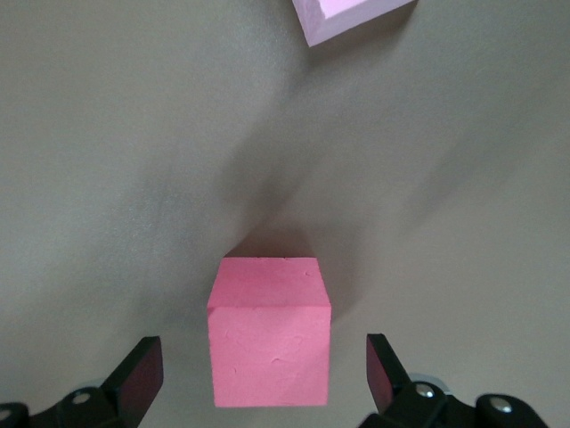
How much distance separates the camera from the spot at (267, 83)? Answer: 186mm
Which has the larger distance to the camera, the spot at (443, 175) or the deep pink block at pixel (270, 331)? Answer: the spot at (443, 175)
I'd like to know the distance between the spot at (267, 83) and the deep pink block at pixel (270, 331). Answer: 127mm
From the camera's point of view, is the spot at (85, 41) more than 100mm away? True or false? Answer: true
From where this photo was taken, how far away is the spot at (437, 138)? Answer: 198mm
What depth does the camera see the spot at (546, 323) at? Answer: 237mm
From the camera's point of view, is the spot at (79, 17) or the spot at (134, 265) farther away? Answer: the spot at (134, 265)
